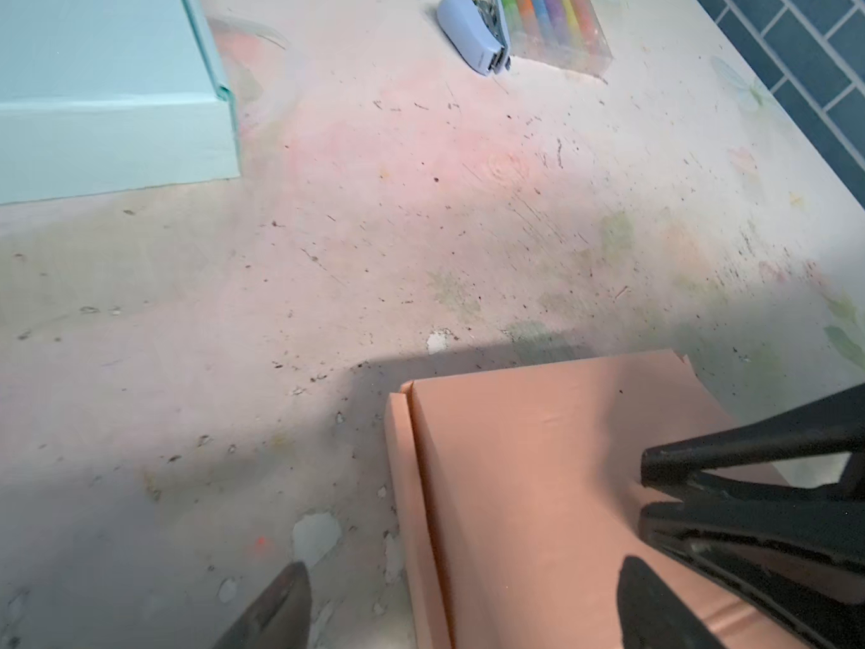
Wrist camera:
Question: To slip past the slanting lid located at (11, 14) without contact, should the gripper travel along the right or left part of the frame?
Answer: right

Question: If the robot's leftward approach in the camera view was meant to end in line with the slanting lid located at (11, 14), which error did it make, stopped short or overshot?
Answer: stopped short

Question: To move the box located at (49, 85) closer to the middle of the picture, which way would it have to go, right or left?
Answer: right

